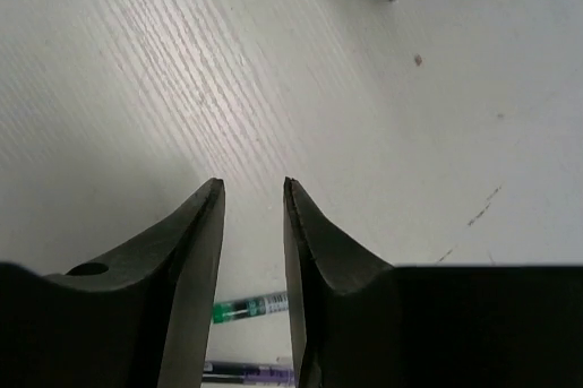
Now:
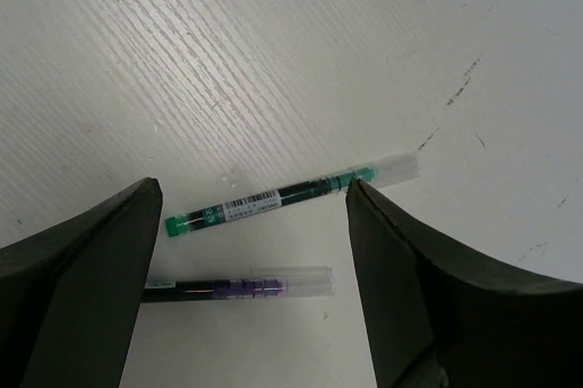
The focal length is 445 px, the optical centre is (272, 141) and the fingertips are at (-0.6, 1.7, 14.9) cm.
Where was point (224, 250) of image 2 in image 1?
[258, 340]
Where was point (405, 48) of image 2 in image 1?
[440, 170]
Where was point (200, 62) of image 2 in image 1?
[263, 167]
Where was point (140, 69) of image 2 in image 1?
[211, 168]
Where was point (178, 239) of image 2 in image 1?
[221, 326]
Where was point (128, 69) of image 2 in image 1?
[200, 167]
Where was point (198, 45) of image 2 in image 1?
[264, 151]
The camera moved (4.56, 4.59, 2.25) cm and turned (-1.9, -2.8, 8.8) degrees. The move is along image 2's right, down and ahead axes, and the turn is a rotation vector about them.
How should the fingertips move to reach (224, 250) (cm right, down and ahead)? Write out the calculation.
Match in image 1: (258, 340)
Lens distortion: small
Without the rotation = (258, 340) rotated by (1.9, 2.8, -8.8) degrees = (309, 321)
Parallax in x = 309 - 224 = 85 px
Pixels from centre = 309 - 272 = 37 px
Depth = (focal length · move right - pixels from centre · move ahead) / parallax = (445 · 4.56 - 37 · 2.25) / 85 = (2029.2 - 83.25) / 85 = 1945.95 / 85 = 22.9 cm
Right of the camera = (x - centre x) · depth / focal length = (224 - 272) · 22.9 / 445 = -2.5 cm
Down from the camera = (y - centre y) · depth / focal length = (250 - 141) · 22.9 / 445 = 5.6 cm
Offset = (right, down, depth) - fingertips = (-2.5, 5.6, 22.9) - (-0.6, 1.7, 14.9) = (-1.9, 3.9, 8.0) cm
Is that point where the fingertips would close? no
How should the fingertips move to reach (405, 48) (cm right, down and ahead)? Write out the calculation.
Match in image 1: (440, 170)
Lens distortion: small
Without the rotation = (440, 170) rotated by (1.9, 2.8, -8.8) degrees = (467, 127)
Parallax in y = 127 - 48 = 79 px
Pixels from centre = 127 - 141 = -14 px
Depth = (focal length · move down - pixels from centre · move ahead) / parallax = (445 · 4.59 - (-14) · 2.25) / 79 = (2042.55 - (-31.5)) / 79 = 2074.05 / 79 = 26.3 cm
Right of the camera = (x - centre x) · depth / focal length = (405 - 272) · 26.3 / 445 = 7.9 cm
Down from the camera = (y - centre y) · depth / focal length = (48 - 141) · 26.3 / 445 = -5.5 cm
Offset = (right, down, depth) - fingertips = (7.9, -5.5, 26.3) - (-0.6, 1.7, 14.9) = (8.5, -7.2, 11.4) cm
Is that point where the fingertips would close? no
